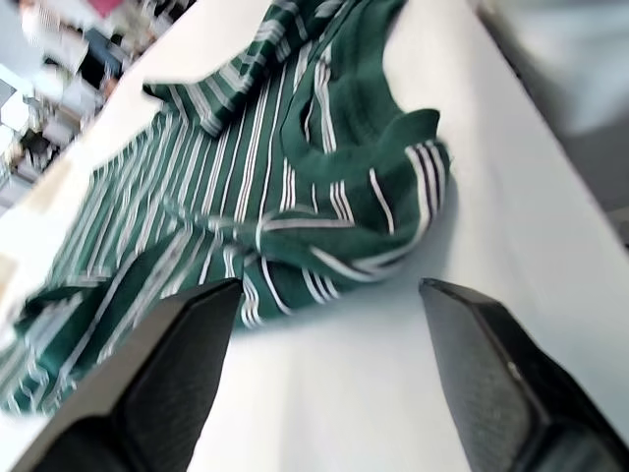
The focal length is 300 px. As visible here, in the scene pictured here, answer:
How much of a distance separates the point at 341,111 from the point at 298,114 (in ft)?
0.155

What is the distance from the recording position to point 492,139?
133 millimetres

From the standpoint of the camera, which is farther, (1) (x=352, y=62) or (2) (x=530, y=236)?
(1) (x=352, y=62)

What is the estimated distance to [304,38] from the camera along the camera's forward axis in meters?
0.264

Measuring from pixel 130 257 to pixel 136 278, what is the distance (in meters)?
0.032

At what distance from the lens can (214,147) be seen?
0.268 meters

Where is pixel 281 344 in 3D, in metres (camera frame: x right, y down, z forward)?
(-0.020, 0.044, 0.150)

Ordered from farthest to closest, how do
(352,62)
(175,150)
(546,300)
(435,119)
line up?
(175,150)
(352,62)
(435,119)
(546,300)

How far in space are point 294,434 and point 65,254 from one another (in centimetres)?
41.2

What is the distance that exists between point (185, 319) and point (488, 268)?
103 millimetres

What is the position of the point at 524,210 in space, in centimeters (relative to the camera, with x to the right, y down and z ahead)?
(7.7, -1.7, 11.3)

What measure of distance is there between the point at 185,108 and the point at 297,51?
0.433 feet

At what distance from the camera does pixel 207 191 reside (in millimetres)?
239

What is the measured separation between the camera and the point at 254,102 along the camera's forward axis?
264 millimetres

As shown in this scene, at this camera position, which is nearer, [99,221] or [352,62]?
[352,62]

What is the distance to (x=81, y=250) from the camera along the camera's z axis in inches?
13.87

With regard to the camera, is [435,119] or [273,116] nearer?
[435,119]

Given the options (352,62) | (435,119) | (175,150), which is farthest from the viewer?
(175,150)

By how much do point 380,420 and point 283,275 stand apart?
6.8cm

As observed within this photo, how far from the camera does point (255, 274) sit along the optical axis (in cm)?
13.6

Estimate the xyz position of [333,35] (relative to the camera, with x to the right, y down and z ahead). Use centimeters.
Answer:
(1.0, -17.5, 23.6)

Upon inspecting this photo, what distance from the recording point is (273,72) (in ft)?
0.879

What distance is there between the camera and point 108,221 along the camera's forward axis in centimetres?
33.7
